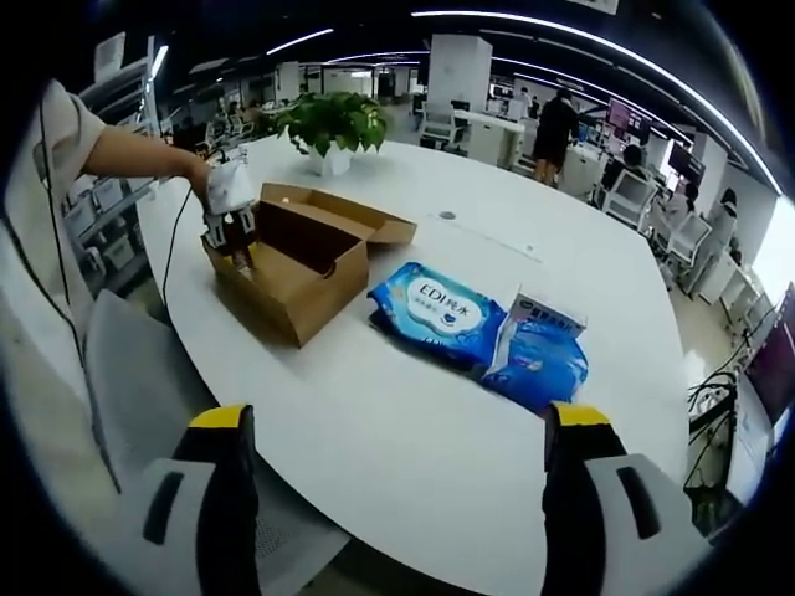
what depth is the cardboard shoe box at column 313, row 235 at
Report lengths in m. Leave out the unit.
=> 0.426
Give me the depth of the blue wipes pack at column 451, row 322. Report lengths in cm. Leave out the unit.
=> 33.7
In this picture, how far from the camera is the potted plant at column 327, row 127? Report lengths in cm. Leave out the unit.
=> 63.6
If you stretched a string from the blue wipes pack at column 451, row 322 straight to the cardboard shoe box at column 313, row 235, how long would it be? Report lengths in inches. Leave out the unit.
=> 10.7
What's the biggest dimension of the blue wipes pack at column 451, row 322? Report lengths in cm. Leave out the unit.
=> 17.6
